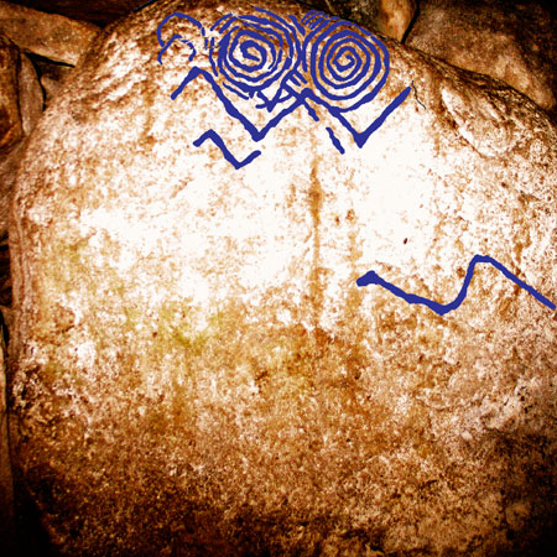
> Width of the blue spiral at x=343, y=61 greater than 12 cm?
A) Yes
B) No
A
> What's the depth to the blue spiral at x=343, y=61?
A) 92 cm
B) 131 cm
A
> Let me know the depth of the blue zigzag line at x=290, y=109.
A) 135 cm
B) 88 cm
B
